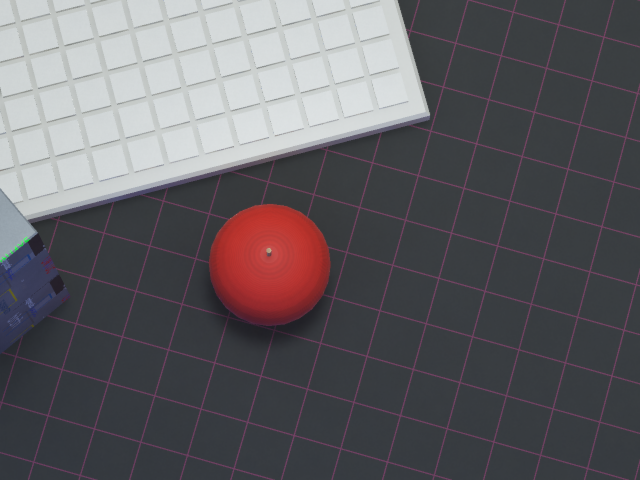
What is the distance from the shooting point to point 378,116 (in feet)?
4.429

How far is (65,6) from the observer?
1357mm

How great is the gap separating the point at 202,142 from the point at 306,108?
58 millimetres

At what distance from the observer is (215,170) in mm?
1345

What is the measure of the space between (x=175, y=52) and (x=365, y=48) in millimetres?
101

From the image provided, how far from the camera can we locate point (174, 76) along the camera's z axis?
1.350 meters

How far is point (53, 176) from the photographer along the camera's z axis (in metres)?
1.339

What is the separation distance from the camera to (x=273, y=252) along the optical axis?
129.1 centimetres

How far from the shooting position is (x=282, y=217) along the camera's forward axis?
1.301 metres

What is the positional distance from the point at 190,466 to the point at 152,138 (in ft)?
0.567

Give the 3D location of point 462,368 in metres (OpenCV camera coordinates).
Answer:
(0.075, 0.067, 1.338)

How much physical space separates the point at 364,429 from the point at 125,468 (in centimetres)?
12.6

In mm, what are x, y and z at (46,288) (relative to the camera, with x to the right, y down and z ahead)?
(-137, 24, 1286)

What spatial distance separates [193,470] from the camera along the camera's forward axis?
1327 millimetres

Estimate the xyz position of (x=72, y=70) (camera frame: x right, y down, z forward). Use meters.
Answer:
(-0.131, -0.089, 1.350)

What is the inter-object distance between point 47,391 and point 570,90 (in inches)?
12.61

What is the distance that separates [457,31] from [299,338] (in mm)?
187

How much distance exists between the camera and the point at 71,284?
134.5 cm
